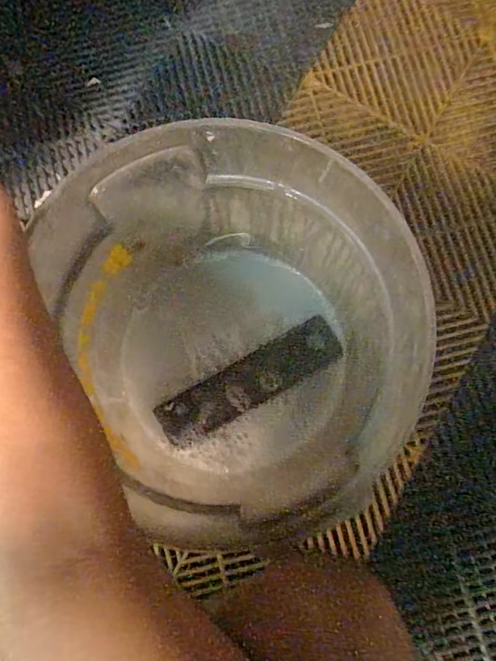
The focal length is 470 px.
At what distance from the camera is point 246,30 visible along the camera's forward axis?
68.9 centimetres

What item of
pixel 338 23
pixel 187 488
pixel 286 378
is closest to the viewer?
pixel 187 488

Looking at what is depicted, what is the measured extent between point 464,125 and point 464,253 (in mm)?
194

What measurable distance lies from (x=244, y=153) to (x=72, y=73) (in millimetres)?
438

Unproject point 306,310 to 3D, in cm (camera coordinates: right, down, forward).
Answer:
(6.9, -2.3, 55.8)

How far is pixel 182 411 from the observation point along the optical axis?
1.805 feet

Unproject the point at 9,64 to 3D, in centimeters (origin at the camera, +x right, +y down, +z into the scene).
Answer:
(-33.1, -36.9, 65.9)

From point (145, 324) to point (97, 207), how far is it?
0.196m

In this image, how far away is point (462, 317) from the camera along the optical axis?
60.5cm

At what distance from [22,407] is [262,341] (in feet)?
1.081

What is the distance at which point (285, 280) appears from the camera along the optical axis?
575 mm

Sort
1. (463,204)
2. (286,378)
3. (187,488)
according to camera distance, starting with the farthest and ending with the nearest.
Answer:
1. (463,204)
2. (286,378)
3. (187,488)

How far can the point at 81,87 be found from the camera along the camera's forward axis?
2.238 feet

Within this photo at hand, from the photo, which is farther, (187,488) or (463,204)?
(463,204)

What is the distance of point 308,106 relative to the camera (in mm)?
665

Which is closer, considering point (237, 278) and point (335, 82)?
point (237, 278)

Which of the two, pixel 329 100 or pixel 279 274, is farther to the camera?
pixel 329 100

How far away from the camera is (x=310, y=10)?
675 mm

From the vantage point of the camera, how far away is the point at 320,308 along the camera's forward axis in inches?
21.73

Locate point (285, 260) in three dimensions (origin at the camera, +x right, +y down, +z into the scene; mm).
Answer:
(45, -84, 570)

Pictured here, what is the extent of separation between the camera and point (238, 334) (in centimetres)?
57.0

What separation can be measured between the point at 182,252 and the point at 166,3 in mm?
402
